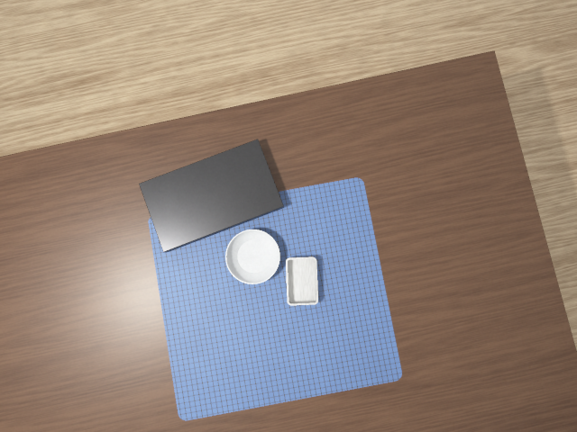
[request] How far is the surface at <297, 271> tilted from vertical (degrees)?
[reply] 90°
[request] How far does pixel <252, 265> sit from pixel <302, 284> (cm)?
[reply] 8.8 cm
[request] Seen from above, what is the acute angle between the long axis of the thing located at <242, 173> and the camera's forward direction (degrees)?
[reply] 69°
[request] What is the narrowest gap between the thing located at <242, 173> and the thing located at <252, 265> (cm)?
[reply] 1.4 cm
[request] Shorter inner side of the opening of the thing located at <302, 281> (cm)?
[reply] 4.4 cm
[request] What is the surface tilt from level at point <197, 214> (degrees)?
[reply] 0°
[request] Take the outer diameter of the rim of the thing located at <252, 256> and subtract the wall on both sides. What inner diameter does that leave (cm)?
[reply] 8.4 cm
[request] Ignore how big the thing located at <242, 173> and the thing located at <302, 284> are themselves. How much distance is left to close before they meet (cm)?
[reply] 8.0 cm
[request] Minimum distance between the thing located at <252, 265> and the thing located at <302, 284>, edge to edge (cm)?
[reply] 1.0 cm
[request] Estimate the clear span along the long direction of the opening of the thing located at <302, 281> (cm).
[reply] 7.0 cm
